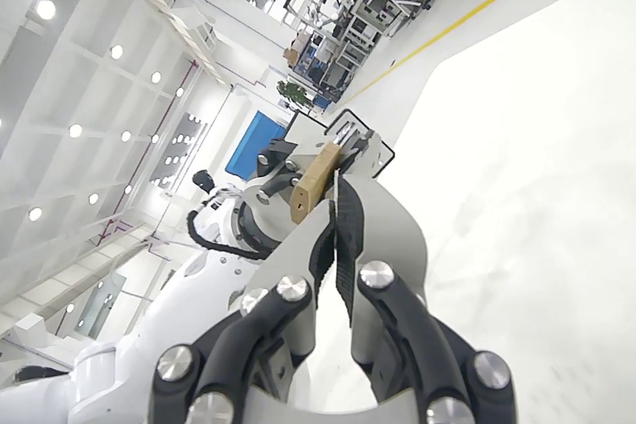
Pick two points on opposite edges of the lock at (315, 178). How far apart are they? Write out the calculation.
Actual size ~ 5.8 cm
Edges: (290, 211), (357, 128)
Size in pixels = sqrt((357 - 290)**2 + (211 - 128)**2) = 107 px
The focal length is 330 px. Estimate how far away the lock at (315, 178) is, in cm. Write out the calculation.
Distance from the camera = focal length * actual size / size in pixels = 330 * 5.8 / 107 = 17.9 cm
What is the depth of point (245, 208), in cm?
28.1
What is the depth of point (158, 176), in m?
5.768
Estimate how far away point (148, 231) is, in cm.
572.0
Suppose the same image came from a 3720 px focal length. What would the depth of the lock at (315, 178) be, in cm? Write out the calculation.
Distance from the camera = focal length * actual size / size in pixels = 3720 * 5.8 / 107 = 201.6 cm
